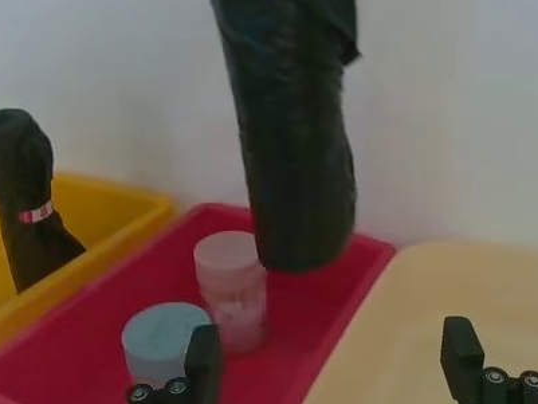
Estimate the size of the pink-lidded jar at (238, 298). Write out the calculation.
Real size ~ 8.8 cm
Edge pixels: (217, 233), (254, 346)
Size in the image = sqrt((254 - 217)**2 + (346 - 233)**2) = 119 px
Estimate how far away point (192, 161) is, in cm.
46.3
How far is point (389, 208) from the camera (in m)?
0.411
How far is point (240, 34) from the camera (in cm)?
17.2
